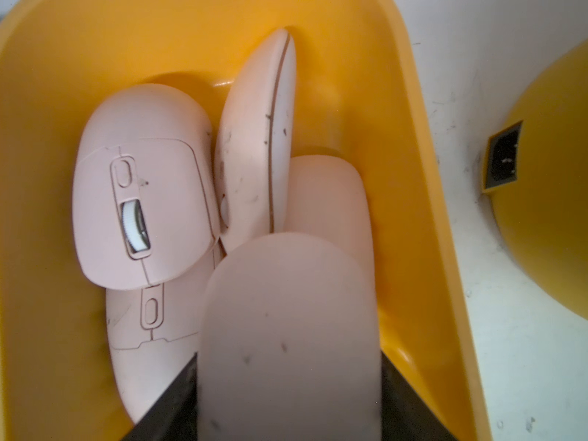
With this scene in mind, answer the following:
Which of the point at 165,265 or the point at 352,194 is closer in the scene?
the point at 165,265

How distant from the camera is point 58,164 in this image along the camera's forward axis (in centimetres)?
10.9

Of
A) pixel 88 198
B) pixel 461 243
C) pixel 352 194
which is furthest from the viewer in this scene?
pixel 461 243

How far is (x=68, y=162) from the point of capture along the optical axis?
0.373ft

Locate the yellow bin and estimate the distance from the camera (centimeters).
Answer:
(35, 192), 9.9 centimeters

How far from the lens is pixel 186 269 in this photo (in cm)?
10.4

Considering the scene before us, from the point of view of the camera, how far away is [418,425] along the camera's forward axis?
0.061 m

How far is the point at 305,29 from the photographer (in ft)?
0.409

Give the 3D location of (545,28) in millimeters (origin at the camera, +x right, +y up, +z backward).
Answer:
(172, 122, -170)

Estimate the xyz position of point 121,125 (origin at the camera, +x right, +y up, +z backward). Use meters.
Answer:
(-0.073, 0.037, -0.102)

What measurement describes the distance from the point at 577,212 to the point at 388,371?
0.107 m

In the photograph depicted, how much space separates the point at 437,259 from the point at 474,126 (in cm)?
12.0

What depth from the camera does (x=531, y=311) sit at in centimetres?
15.6

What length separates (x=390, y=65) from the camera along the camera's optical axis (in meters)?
0.101

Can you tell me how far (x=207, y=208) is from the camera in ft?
0.343

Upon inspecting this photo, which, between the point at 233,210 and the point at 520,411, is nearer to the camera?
the point at 233,210

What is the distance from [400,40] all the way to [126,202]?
0.122 meters

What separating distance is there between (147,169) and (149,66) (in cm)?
6.9
